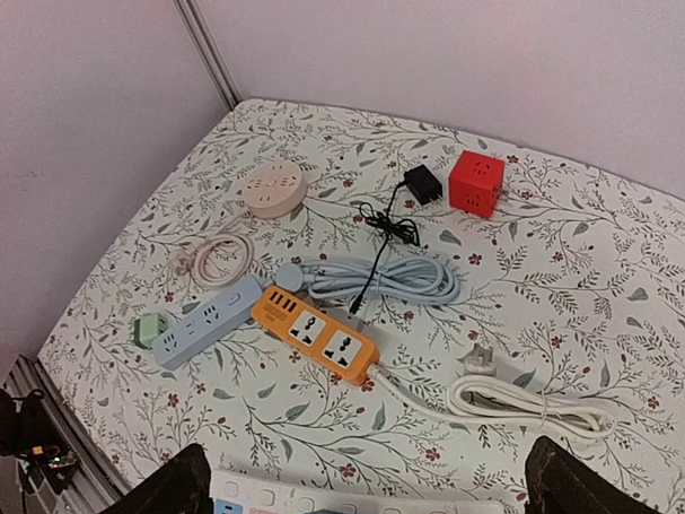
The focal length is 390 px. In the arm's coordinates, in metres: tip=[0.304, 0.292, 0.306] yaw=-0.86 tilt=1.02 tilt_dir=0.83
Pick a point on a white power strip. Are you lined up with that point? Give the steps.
White power strip: pixel (249, 503)
Going straight down, the gripper lands at: (424, 481)
Offset right in the image ≈ -0.173 m
Offset up in the image ≈ -0.025 m
Image right, in the arm's axes = (cos(yaw), sin(yaw)) = (cos(-0.86), sin(-0.86)) = (0.652, -0.758)
Image up, in the arm's axes = (-sin(yaw), cos(yaw)) = (0.758, 0.652)
Move = offset right × image right + offset up × image up = -0.173 × (0.652, -0.758) + (-0.025) × (0.758, 0.652) = (-0.132, 0.115) m
New position = tip + move = (0.304, 0.292) + (-0.132, 0.115) = (0.172, 0.407) m
Length of the move = √((-0.132)² + 0.115²) = 0.175 m
Lined up (within 0.02 m)? 0.175 ≥ 0.02, so no
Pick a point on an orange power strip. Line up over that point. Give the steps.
Orange power strip: pixel (347, 353)
Going straight down, the gripper lands at: (424, 481)
Offset right in the image ≈ -0.071 m
Offset up in the image ≈ 0.136 m
Image right, in the arm's axes = (cos(yaw), sin(yaw)) = (cos(-0.86), sin(-0.86)) = (0.652, -0.758)
Image up, in the arm's axes = (-sin(yaw), cos(yaw)) = (0.758, 0.652)
Move = offset right × image right + offset up × image up = -0.071 × (0.652, -0.758) + 0.136 × (0.758, 0.652) = (0.057, 0.142) m
New position = tip + move = (0.304, 0.292) + (0.057, 0.142) = (0.361, 0.434) m
Length of the move = √(0.057² + 0.142²) = 0.153 m
Lined up already (within 0.02 m)? 0.153 ≥ 0.02, so no
